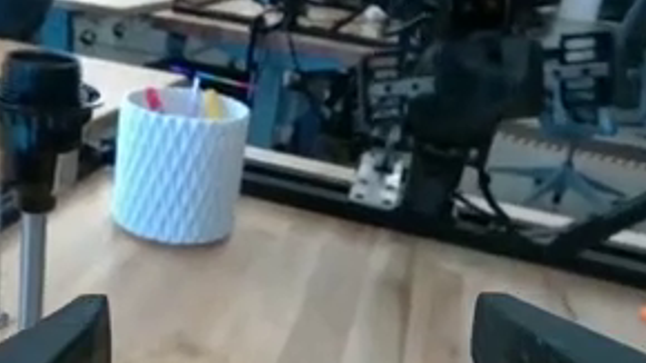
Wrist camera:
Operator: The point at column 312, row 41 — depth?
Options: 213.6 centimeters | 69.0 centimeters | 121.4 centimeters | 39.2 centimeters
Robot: 213.6 centimeters
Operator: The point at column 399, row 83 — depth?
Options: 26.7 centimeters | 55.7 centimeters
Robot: 55.7 centimeters
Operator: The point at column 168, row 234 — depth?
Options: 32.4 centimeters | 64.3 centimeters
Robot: 64.3 centimeters
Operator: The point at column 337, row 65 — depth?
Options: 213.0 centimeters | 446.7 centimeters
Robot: 213.0 centimeters
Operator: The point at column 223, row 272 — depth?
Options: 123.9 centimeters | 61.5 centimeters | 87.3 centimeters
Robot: 61.5 centimeters
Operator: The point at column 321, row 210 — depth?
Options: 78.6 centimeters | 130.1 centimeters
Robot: 78.6 centimeters
